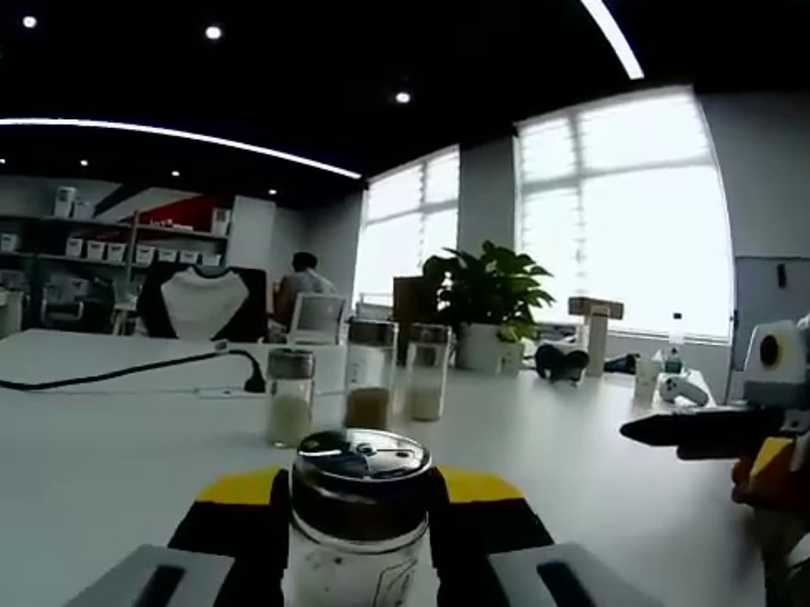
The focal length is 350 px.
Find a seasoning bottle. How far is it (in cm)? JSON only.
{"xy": [289, 367], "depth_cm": 30.1}
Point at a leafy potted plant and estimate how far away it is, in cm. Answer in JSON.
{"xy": [488, 292], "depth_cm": 89.3}
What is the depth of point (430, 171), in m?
3.502
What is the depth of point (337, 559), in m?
0.084
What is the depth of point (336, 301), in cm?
262.4
